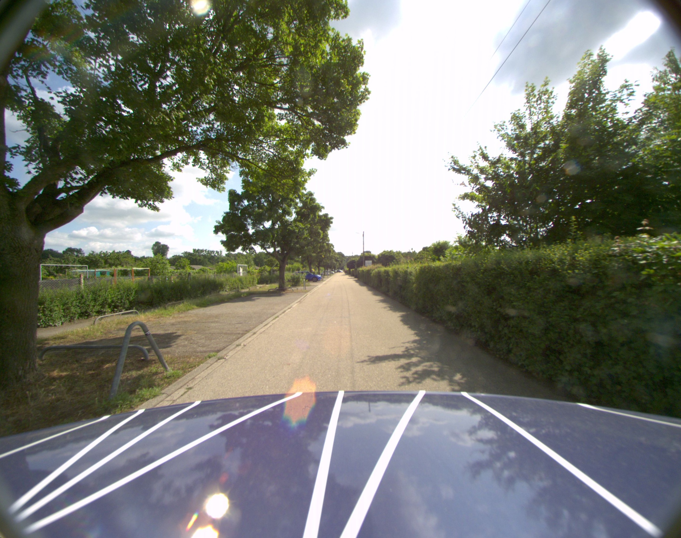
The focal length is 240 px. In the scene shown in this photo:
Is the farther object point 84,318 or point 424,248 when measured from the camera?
point 424,248

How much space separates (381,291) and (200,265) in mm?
52894

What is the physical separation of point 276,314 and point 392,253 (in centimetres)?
3338

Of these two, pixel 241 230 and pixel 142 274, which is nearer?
pixel 241 230

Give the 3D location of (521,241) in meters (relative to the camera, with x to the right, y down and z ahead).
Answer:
(4.49, -0.76, 5.99)

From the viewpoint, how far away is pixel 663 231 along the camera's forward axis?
5201 millimetres

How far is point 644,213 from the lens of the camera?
17.0 ft

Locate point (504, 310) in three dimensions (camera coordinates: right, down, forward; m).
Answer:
(2.73, 0.65, 4.02)

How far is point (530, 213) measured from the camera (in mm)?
5123

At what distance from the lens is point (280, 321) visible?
26.7 feet

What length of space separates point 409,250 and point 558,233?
2762cm

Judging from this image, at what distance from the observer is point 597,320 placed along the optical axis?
257 centimetres

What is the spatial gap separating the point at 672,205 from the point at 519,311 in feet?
16.5

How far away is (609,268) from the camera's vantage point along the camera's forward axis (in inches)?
97.7

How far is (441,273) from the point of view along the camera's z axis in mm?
6173

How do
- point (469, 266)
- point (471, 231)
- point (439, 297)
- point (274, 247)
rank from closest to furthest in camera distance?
point (469, 266) → point (471, 231) → point (439, 297) → point (274, 247)

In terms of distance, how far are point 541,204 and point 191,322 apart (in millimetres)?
10351

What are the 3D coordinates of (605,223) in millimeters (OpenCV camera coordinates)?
(6342, -1155, 5753)

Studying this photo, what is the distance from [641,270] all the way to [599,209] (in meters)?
3.98

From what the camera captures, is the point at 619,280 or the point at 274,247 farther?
the point at 274,247

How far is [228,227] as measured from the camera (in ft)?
56.5

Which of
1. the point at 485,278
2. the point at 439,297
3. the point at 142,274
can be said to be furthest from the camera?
the point at 142,274

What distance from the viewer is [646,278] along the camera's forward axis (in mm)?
2149
